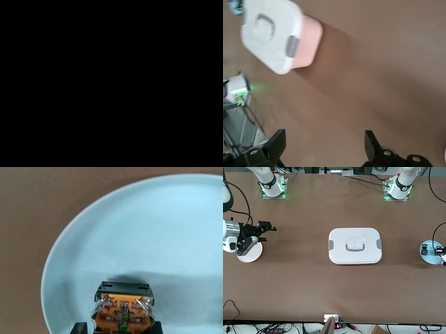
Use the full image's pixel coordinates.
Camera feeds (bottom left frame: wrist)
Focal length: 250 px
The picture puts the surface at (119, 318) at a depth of 15 cm.
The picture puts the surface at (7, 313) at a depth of 21 cm.
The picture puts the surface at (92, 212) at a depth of 14 cm.
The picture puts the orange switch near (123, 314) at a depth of 15 cm.
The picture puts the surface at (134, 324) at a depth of 15 cm.
